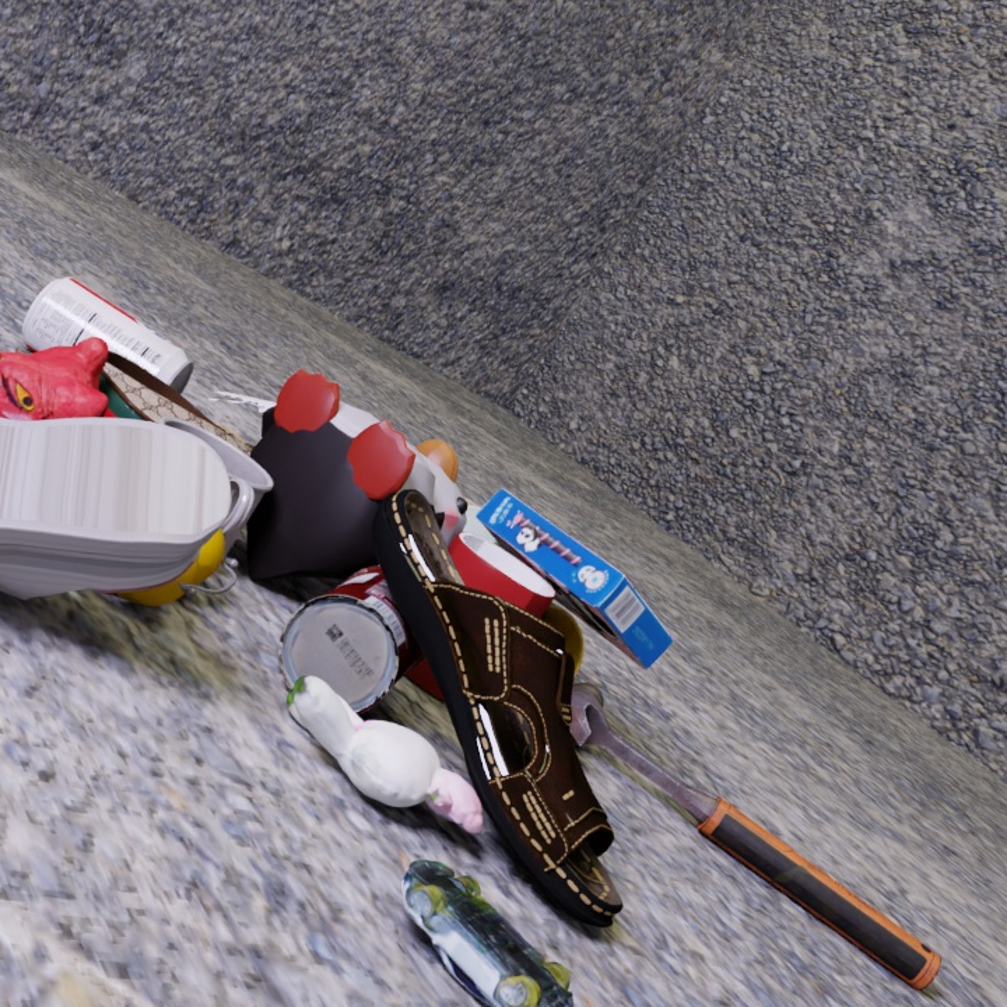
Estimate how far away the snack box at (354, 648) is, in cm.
76.5
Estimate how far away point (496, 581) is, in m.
0.870
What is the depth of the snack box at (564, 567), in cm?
94.0
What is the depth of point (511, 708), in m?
0.671
